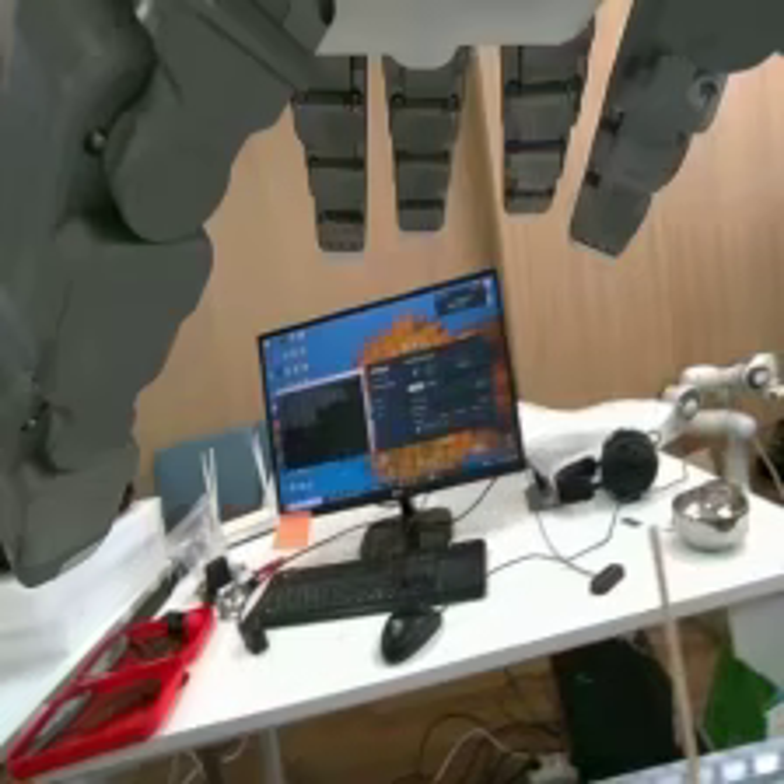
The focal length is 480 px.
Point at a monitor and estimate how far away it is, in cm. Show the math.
Location: (407, 397)
Opposite edges: (268, 416), (509, 374)
Apparent span = √((509 − 268)² + (416 − 374)²) = 245 px
True span ≈ 53.8 cm
Depth = focal length × true span ÷ apparent span = 480 × 53.8 ÷ 245 = 105.4 cm
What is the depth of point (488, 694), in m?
1.758
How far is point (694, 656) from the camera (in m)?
1.665
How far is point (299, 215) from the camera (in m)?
2.750
